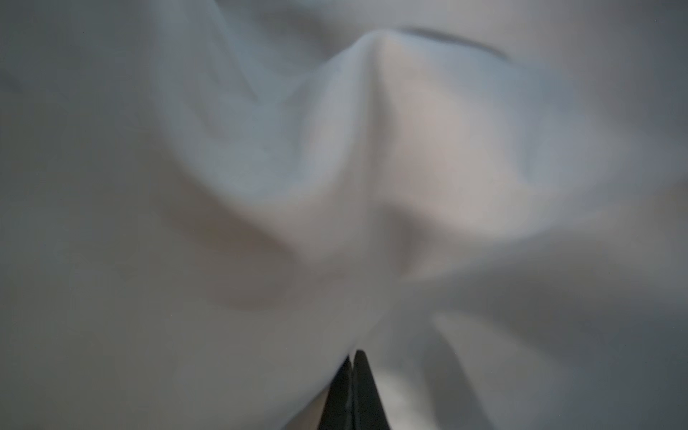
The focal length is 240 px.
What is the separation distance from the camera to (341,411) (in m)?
0.07

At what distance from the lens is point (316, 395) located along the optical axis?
0.381ft

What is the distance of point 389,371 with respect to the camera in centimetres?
11.2

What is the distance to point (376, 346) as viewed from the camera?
0.380 ft

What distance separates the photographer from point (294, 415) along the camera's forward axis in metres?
0.12

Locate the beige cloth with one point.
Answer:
(372, 149)
